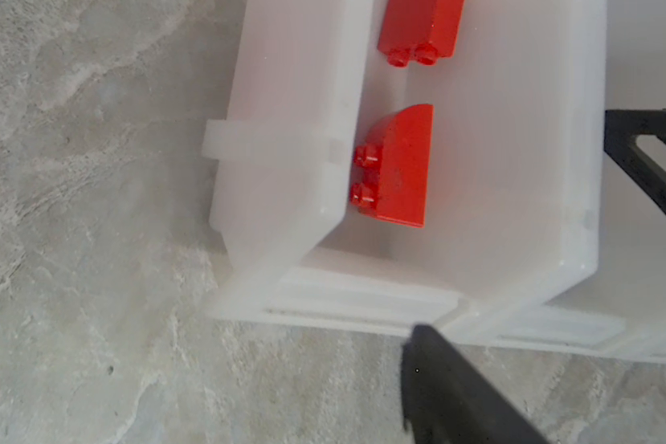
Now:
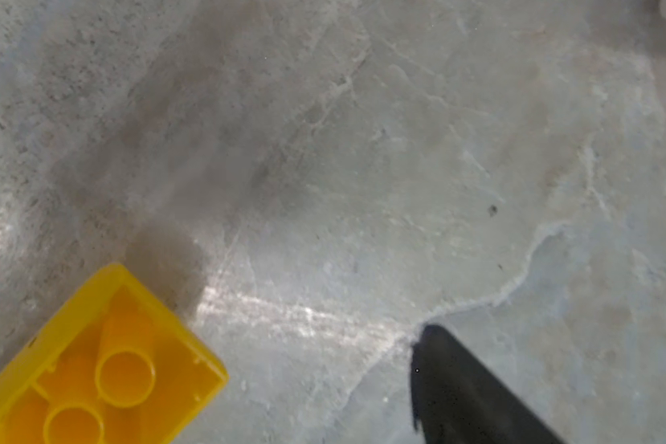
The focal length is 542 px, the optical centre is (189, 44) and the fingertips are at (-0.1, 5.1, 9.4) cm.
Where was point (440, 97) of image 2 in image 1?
[74, 288]
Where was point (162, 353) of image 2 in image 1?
out of view
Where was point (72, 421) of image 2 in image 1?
out of view
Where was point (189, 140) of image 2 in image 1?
out of view
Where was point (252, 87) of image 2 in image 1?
out of view
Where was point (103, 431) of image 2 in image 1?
out of view
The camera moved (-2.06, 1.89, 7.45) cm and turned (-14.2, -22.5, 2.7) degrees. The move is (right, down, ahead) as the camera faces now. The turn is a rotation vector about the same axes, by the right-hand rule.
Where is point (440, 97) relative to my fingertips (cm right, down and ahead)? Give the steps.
Same point in image 1: (74, 288)
Lens distortion: small
Corrected for the turn = (74, 288) rotated by (14.2, 22.5, -2.7) degrees = (299, 138)
Shift in x = 299 - 440 = -141 px
Pixels from centre = 299 - 189 = 110 px
Depth = (focal length * move right - pixels from centre * move ahead) / shift = (542 * (-2.06) - 110 * 7.45) / (-141) = (-1116.52 - 819.5) / (-141) = -1936.02 / (-141) = 13.7 cm
Right of the camera = (x - centre x) * depth / focal length = (440 - 189) * 13.7 / 542 = 6.3 cm
Down from the camera = (y - centre y) * depth / focal length = (97 - 44) * 13.7 / 542 = 1.3 cm
Offset = (right, down, depth) - fingertips = (6.3, 1.3, 13.7) - (-0.1, 5.1, 9.4) = (6.4, -3.8, 4.3) cm
Between the fingers? no
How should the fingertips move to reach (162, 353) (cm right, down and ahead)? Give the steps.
Same point in image 1: out of view, so can't triangulate
Depth: about 11.7 cm
Right of the camera: about -0.6 cm
Down from the camera: about 6.2 cm
Offset = (right, down, depth) - fingertips = (-0.6, 6.2, 11.7) - (-0.1, 5.1, 9.4) = (-0.5, 1.1, 2.3) cm
Between the fingers? no
